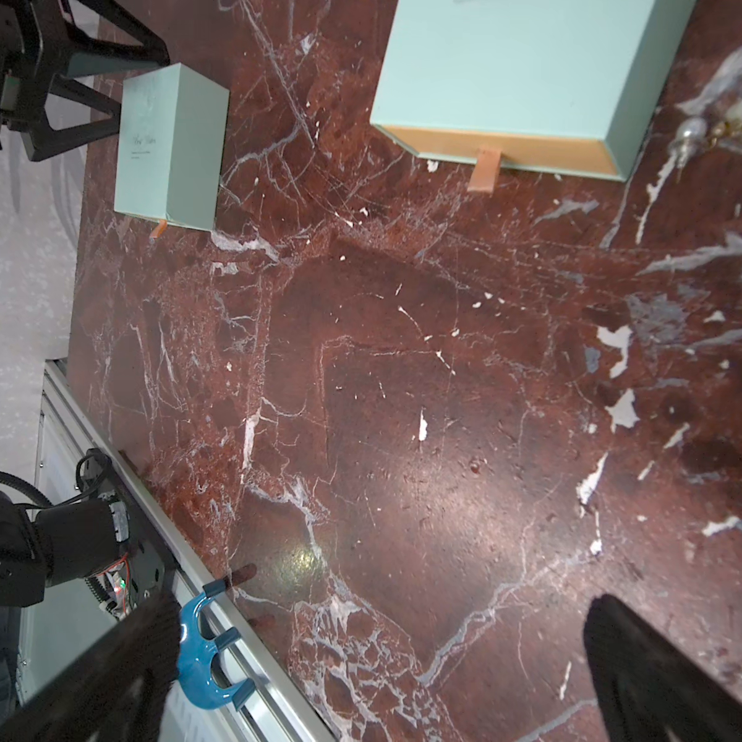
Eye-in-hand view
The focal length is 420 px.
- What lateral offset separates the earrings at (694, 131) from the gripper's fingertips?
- Right by 96 mm.
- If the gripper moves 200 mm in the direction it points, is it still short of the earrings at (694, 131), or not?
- Nope.
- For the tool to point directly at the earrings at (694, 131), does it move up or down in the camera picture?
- Up.
